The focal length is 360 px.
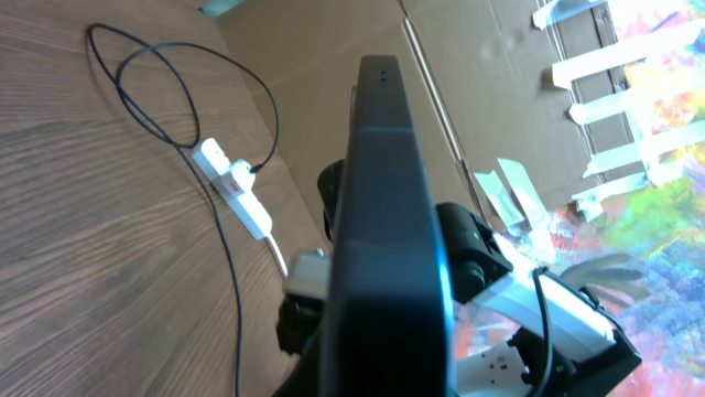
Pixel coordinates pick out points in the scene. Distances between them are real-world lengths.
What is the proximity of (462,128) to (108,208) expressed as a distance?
783mm

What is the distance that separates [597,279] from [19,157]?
1230mm

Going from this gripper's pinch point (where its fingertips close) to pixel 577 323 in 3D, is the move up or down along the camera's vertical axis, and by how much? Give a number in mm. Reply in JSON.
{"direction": "down", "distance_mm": 93}

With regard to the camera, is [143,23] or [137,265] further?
[143,23]

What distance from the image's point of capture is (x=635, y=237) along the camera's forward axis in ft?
3.132

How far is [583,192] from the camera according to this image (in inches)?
36.79

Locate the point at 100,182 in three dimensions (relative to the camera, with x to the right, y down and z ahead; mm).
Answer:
(-292, -19, 410)

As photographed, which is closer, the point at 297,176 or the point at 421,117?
the point at 421,117

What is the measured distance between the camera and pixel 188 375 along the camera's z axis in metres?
0.420

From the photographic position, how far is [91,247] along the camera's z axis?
0.369m

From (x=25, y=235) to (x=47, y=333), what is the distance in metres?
0.089

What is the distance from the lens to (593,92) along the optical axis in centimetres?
86.5

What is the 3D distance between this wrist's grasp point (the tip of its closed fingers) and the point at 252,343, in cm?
51.9

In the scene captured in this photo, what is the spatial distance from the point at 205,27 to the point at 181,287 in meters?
0.662

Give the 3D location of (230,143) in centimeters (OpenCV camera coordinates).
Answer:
(-25.4, -11.4, 74.0)

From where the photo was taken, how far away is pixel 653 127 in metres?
0.874

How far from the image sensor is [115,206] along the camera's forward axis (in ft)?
1.358

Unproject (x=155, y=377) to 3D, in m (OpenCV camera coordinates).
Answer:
(-0.211, 0.191, 0.379)

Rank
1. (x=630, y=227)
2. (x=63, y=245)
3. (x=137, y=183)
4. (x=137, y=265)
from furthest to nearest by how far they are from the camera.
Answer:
1. (x=630, y=227)
2. (x=137, y=183)
3. (x=137, y=265)
4. (x=63, y=245)

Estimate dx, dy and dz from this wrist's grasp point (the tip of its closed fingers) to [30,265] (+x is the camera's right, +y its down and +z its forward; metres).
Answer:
(-0.282, 0.024, 0.215)

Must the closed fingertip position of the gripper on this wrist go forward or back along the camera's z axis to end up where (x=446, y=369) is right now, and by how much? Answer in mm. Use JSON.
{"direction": "back", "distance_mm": 48}

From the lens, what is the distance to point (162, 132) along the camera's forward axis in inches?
21.42

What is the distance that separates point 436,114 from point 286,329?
768mm

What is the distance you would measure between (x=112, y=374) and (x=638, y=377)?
4.325ft

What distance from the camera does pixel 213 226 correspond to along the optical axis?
57.4cm

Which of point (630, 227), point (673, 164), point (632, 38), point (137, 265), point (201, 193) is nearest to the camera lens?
point (137, 265)
